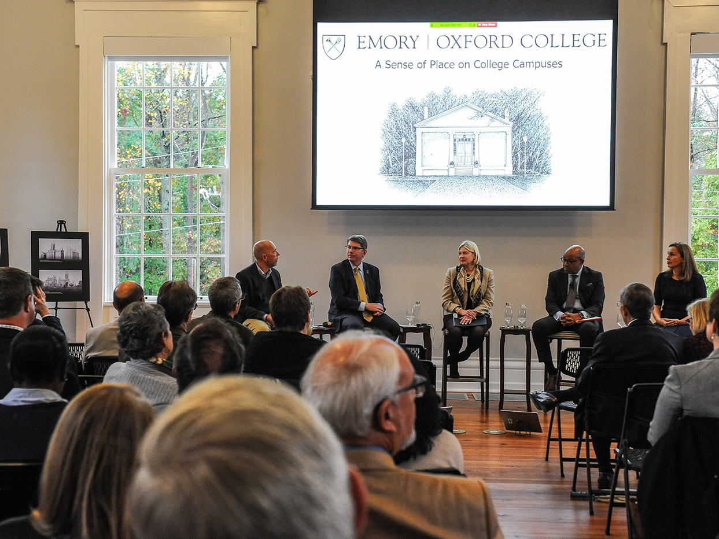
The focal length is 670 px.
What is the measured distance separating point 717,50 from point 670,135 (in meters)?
0.96

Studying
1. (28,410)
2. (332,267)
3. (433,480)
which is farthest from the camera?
(332,267)

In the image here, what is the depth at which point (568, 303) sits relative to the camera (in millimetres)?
6374

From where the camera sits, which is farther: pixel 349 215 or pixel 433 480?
pixel 349 215

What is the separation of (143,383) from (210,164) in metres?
5.12

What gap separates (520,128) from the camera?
672 cm

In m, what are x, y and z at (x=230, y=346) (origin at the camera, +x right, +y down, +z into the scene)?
(-0.43, 0.25, 2.21)

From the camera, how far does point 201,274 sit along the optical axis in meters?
7.25

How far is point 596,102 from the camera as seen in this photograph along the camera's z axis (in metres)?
6.67

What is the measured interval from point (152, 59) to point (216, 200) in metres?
1.65

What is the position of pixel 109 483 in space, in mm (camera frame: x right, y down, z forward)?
(-415, 355, 1103)

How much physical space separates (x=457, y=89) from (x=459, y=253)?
1.69 metres

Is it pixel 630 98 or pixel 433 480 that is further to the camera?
pixel 630 98

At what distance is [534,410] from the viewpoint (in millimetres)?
6156

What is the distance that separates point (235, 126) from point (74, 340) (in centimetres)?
285

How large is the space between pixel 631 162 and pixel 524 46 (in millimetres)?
1615

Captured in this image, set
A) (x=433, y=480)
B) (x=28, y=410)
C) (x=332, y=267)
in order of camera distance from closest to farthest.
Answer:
(x=433, y=480) → (x=28, y=410) → (x=332, y=267)

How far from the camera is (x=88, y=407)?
3.80ft

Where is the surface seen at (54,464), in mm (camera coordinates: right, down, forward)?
(-519, 331, 1130)

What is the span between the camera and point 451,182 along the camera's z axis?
681cm

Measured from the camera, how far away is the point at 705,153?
700 cm

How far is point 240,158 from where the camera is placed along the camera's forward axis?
701cm

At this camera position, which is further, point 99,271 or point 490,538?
point 99,271
